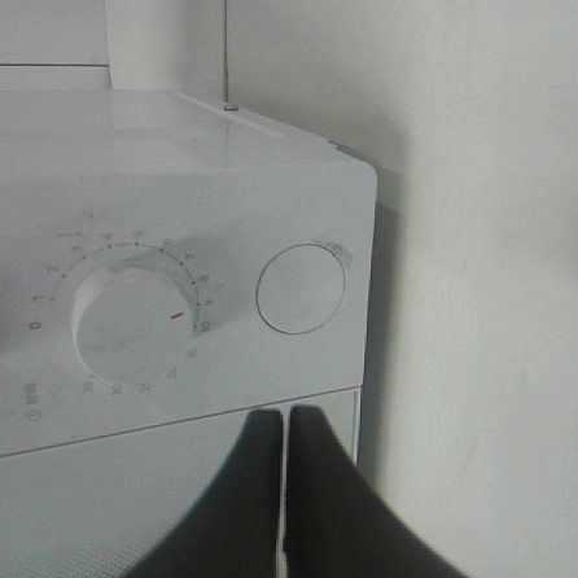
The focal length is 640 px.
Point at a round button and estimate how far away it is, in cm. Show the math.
Position in the image: (301, 289)
Edges: (300, 244), (300, 333)
Span in pixels = 333 − 244 = 89 px
Real span ≈ 3.4 cm
Distance = focal length × real span ÷ span in pixels = 640 × 3.4 ÷ 89 = 24.4 cm
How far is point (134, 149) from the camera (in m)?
0.243
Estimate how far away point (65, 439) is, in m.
0.222
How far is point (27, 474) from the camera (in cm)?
22.2
